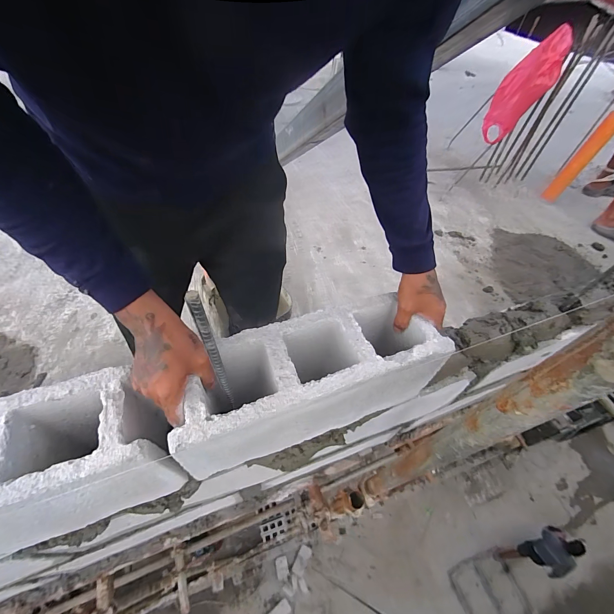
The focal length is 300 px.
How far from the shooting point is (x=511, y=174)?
164.2 centimetres

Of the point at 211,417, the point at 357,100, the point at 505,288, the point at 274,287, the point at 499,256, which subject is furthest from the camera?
the point at 499,256

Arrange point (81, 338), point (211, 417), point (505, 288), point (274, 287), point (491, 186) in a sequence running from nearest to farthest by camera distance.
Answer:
1. point (211, 417)
2. point (274, 287)
3. point (81, 338)
4. point (505, 288)
5. point (491, 186)

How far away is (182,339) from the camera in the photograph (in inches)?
12.98

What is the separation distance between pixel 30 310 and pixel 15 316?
45mm

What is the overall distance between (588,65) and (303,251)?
4.929 feet

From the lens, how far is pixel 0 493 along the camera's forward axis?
0.911 ft

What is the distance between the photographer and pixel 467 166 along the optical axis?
5.407ft

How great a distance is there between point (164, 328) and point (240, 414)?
12.4 centimetres

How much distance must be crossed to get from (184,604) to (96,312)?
161.0cm

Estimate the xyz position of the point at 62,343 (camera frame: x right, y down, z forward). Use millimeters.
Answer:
(-822, 124, 1012)

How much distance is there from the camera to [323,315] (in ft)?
1.407

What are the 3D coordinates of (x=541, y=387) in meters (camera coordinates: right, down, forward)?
(0.224, 0.077, 0.288)

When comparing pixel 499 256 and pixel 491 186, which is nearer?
pixel 499 256

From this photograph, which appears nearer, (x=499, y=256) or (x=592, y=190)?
(x=499, y=256)

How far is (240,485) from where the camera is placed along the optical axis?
0.579 meters

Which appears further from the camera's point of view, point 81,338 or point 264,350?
point 81,338

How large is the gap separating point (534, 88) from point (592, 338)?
1.460m

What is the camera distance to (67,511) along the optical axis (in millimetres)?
348

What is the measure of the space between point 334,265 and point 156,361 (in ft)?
3.561

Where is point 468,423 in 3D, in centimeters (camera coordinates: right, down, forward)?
(21.3, 15.3, 39.7)

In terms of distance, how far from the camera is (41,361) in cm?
96.5

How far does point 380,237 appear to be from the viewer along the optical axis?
4.603 feet
